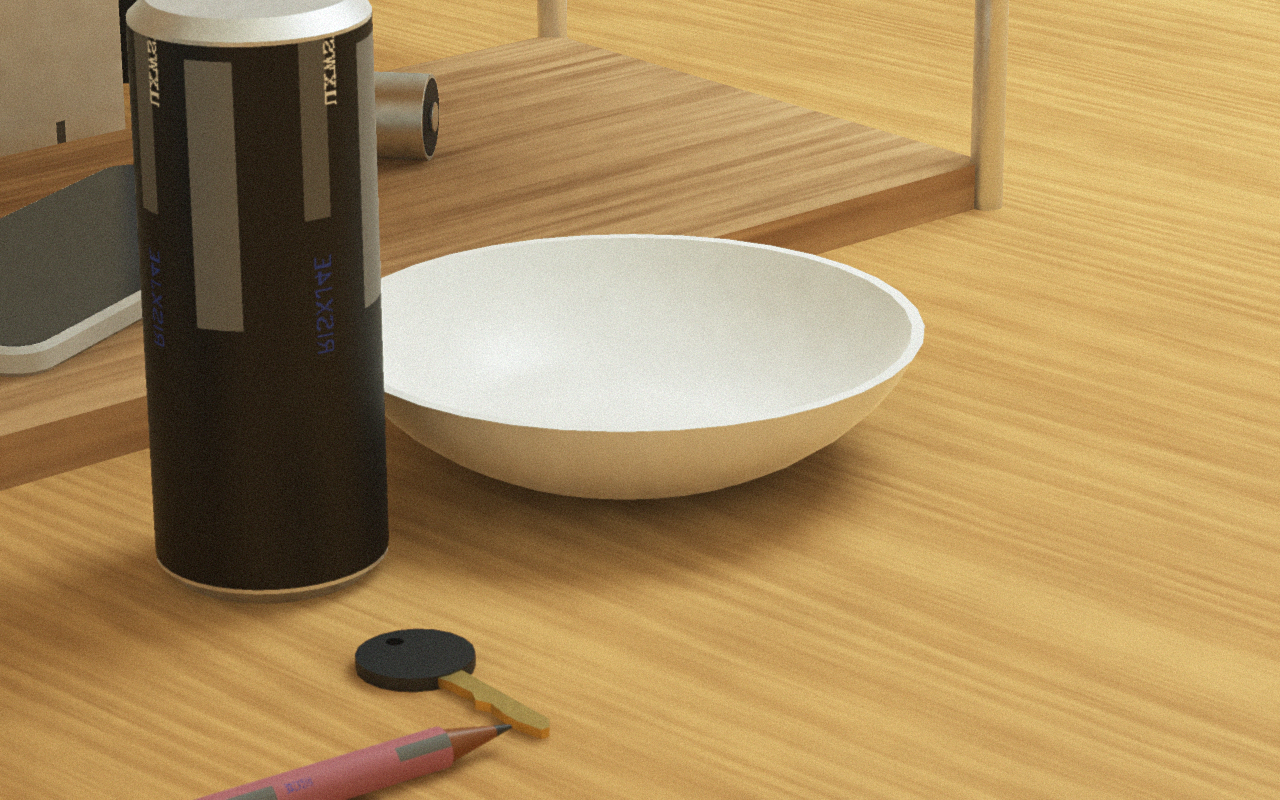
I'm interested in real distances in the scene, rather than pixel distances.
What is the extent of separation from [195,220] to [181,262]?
0.036ft

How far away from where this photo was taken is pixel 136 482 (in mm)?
867

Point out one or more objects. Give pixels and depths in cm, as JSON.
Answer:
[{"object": "bowl", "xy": [637, 360], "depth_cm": 92.6}, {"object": "can", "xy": [260, 292], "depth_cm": 76.9}]

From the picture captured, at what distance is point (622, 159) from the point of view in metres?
1.072

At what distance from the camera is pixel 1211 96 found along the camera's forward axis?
46.69 inches

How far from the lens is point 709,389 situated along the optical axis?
91.4 centimetres

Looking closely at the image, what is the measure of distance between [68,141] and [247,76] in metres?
0.391

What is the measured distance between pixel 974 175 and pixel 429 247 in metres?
0.176

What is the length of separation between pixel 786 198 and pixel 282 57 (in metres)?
0.307

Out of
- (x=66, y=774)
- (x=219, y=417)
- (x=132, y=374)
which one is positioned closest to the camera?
(x=66, y=774)

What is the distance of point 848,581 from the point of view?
0.809 metres

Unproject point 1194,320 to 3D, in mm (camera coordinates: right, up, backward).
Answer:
(151, 22, -975)

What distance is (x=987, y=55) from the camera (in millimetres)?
1052

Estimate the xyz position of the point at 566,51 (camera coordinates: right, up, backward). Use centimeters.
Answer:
(-2.4, 11.6, -119.0)

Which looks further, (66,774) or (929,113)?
(929,113)

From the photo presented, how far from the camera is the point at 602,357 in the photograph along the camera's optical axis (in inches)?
36.48

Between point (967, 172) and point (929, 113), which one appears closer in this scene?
point (967, 172)

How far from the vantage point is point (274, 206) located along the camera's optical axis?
76.3 cm
